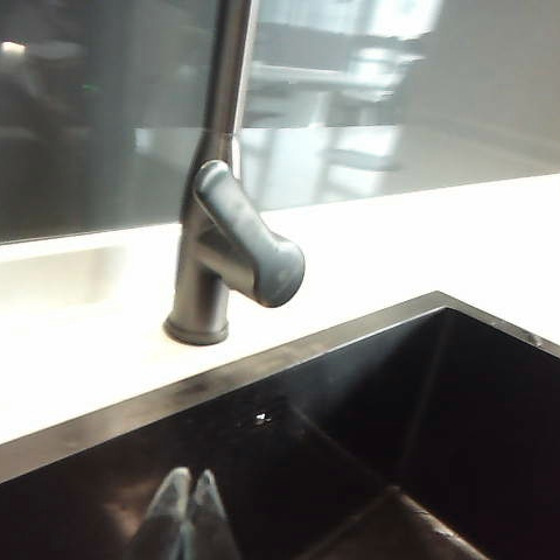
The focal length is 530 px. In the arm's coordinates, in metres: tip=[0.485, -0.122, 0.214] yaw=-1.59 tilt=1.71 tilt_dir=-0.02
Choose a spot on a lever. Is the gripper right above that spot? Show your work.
Lever: at (246, 239)
Going straight down, the gripper lands: below the image
Error right in the image ≈ 0.010 m
Error up in the image ≈ 0.194 m
Image right, in the arm's axes = (cos(yaw), sin(yaw)) = (cos(-1.59), sin(-1.59)) = (-0.019, -1.000)
Image up, in the arm's axes = (-sin(yaw), cos(yaw)) = (1.000, -0.019)
Move = error right × image right + error up × image up = 0.010 × (-0.019, -1.000) + 0.194 × (1.000, -0.019) = (0.194, -0.014) m
Goal = tip + move = (0.485, -0.122) + (0.194, -0.014) = (0.679, -0.136) m
Length of the move = √(0.194² + (-0.014)²) = 0.195 m
Lined up (within 0.02 m)? 0.195 ≥ 0.02, so no
